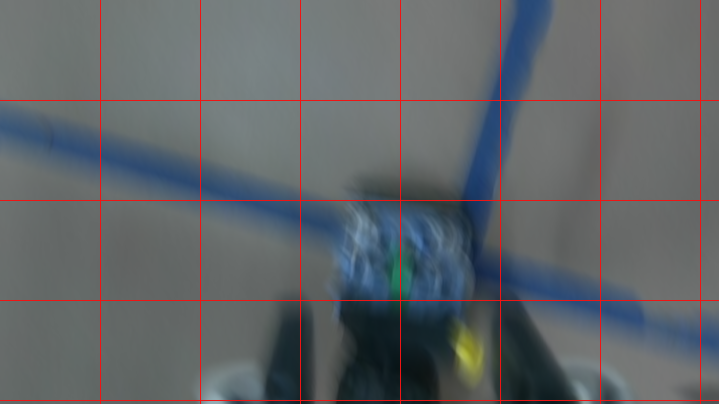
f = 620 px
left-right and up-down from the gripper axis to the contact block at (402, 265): Right: 0.0 cm; up: 2.1 cm
